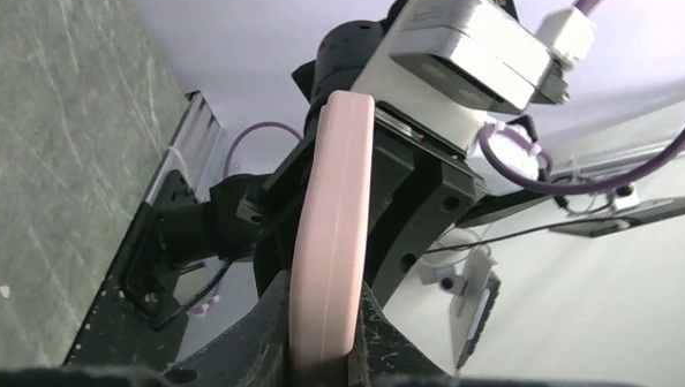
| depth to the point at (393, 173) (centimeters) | 19.3 |
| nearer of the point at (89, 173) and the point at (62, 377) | point at (62, 377) |
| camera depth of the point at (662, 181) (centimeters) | 106.4 |
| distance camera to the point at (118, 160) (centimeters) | 53.1 |
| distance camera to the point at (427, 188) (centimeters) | 20.3 |
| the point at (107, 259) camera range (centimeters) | 47.2 |
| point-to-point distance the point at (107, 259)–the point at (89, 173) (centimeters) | 8.5 |
